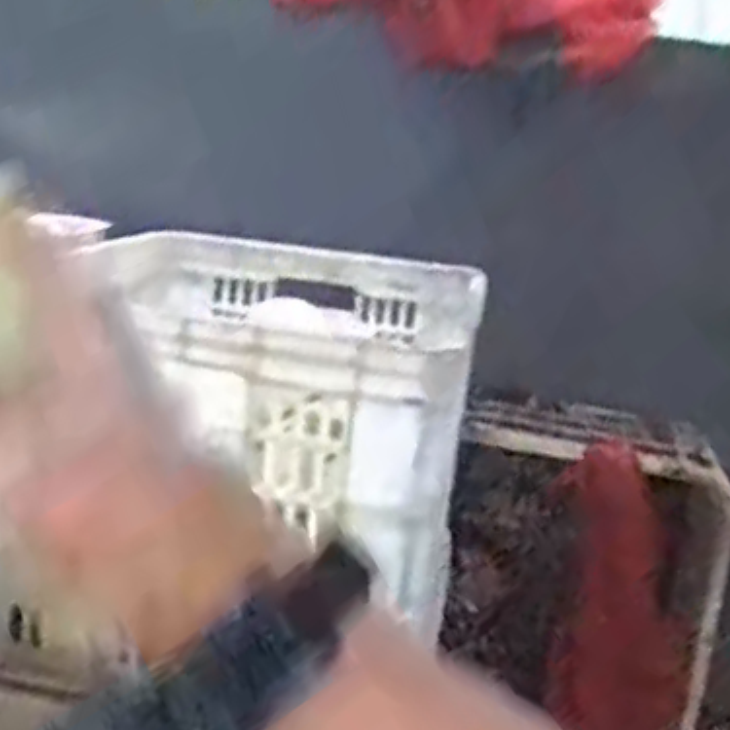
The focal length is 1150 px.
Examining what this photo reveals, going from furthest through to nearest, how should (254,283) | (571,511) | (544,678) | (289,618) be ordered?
(544,678) → (571,511) → (254,283) → (289,618)

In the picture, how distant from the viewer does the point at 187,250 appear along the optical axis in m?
1.188

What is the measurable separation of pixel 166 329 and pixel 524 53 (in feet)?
3.042

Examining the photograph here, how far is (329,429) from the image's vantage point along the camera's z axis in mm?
716

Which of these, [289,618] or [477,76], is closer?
[289,618]

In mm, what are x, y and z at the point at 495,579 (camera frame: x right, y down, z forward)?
(170, 281, 1530)

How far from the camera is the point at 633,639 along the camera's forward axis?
1.399 m

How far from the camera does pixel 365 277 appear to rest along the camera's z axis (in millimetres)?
1133

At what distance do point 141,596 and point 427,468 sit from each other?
415mm

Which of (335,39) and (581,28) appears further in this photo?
(335,39)

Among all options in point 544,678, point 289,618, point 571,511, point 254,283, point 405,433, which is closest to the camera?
point 289,618

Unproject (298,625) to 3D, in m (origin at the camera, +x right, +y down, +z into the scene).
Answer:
(-0.019, 0.075, 0.332)

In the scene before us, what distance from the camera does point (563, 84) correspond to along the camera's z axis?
1.497m

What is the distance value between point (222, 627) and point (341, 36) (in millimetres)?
1353

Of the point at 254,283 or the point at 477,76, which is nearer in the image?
the point at 254,283

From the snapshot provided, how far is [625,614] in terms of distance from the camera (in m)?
1.397

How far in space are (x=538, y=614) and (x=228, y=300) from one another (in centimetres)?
61.2

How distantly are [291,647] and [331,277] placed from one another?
835mm

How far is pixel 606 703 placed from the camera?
58.67 inches

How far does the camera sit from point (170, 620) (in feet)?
1.087

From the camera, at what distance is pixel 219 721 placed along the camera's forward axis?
0.329 m

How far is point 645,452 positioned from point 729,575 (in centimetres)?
20.0

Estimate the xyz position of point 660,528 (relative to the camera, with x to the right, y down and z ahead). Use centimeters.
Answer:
(32.3, 17.9, 129.3)
